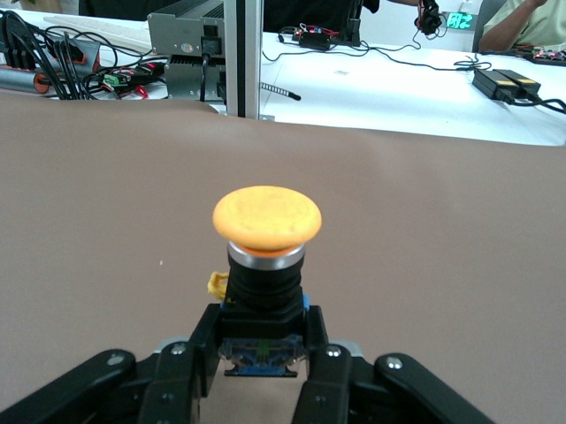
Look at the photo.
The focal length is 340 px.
| the spot at pixel (476,391) vs the cap at pixel (266,217) farther | The spot at pixel (476,391). |
| the spot at pixel (456,257) z distance from camera | 286 millimeters. |
| farther one between the spot at pixel (61,165) and the spot at pixel (195,141) | The spot at pixel (195,141). |
| the spot at pixel (154,163) to the spot at pixel (535,286) depth separation | 106 millimeters. |
| measured distance the spot at pixel (41,140) to the cap at pixel (266,217) | 398 millimeters. |
| the spot at pixel (41,140) z distance from camera | 397 millimeters. |
| the spot at pixel (61,165) → the spot at pixel (535,286) length | 454 millimeters. |
| the spot at pixel (154,163) to the spot at pixel (476,391) straight line | 346 millimeters. |
